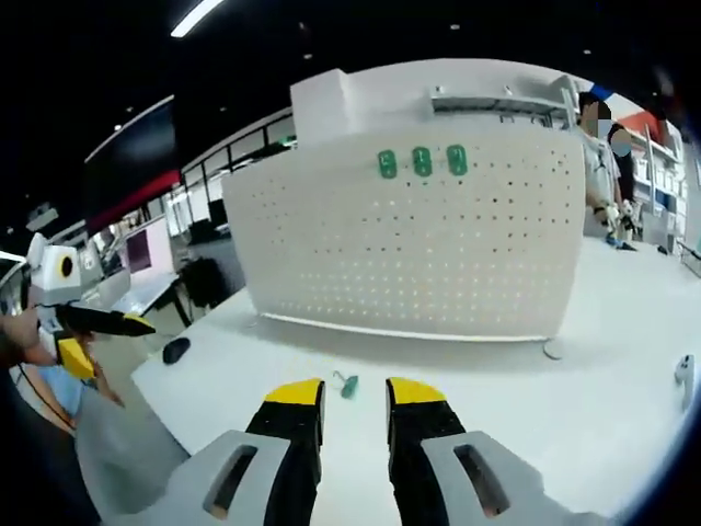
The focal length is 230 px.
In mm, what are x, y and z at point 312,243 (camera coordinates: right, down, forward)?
(-79, -52, 432)

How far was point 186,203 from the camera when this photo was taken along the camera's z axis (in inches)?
175.70

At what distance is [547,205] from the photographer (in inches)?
9.77

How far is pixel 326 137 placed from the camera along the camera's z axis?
2.481 m

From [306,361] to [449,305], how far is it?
0.928 feet

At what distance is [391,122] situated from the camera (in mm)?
2363

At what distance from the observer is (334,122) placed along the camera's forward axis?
7.766ft

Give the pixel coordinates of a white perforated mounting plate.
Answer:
(416, 241)

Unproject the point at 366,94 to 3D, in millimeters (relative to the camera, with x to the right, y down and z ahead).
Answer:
(147, -2221, 2299)

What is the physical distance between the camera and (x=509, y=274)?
0.314 meters

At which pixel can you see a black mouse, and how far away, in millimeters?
[175, 349], 434 millimeters

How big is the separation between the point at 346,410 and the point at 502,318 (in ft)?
0.996

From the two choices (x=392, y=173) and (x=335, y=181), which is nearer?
(x=392, y=173)

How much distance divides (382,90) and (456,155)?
2.831m

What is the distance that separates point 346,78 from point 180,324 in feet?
11.954

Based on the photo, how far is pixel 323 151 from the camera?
347mm

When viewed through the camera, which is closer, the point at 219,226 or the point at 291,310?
the point at 291,310

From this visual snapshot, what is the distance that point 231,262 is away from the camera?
2.447 metres

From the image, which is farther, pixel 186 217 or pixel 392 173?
pixel 186 217
